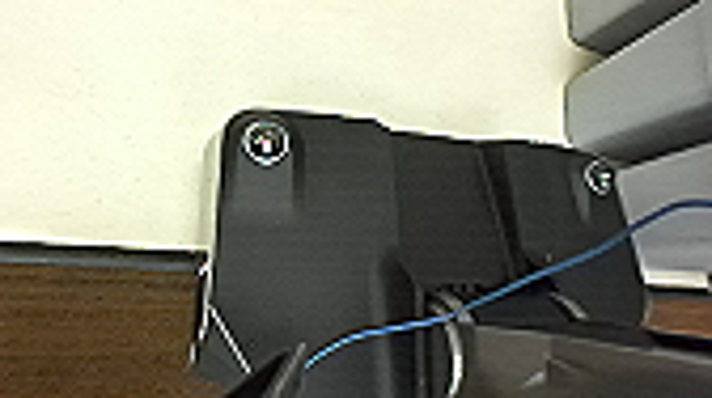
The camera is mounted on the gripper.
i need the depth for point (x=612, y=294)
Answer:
23 inches
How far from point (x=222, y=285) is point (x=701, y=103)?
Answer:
34 inches
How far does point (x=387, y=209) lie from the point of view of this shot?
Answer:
20 inches
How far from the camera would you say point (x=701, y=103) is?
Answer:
27 inches
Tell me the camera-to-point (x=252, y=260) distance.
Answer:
17 inches
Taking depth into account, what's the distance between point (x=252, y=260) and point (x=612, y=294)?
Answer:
21 inches
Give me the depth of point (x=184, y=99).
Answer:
29 inches
